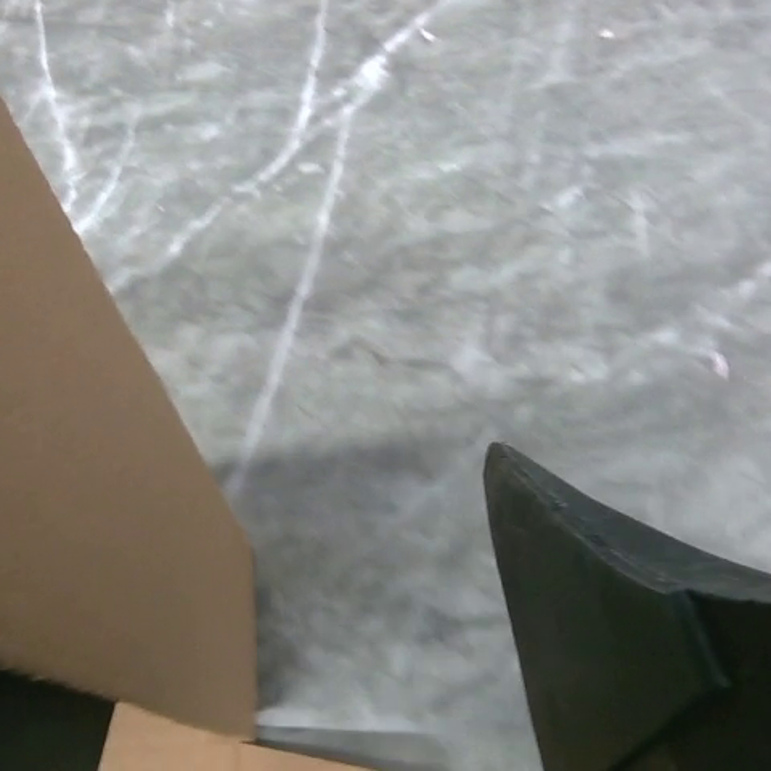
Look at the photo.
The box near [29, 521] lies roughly 77mm from the fingertips.
